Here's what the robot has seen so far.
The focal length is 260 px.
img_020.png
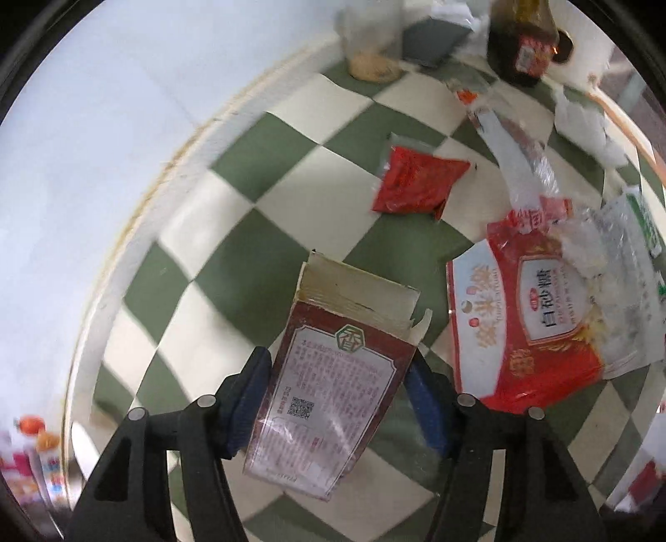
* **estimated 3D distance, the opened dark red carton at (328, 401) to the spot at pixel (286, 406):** 2 cm
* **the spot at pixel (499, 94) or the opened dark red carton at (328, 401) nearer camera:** the opened dark red carton at (328, 401)
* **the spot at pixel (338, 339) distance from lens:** 10 cm
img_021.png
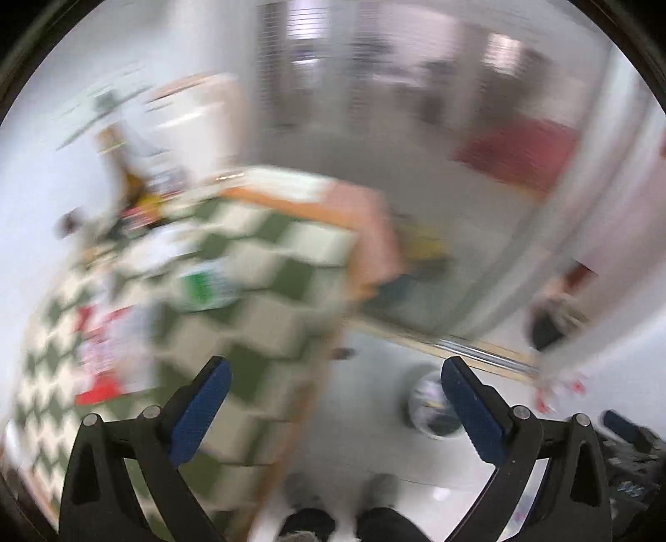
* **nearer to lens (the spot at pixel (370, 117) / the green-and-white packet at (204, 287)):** the green-and-white packet at (204, 287)
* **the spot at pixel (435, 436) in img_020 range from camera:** 6 cm
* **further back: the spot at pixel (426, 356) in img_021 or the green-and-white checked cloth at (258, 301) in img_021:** the spot at pixel (426, 356) in img_021
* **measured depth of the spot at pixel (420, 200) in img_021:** 61 cm
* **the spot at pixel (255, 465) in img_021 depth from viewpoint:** 25 cm
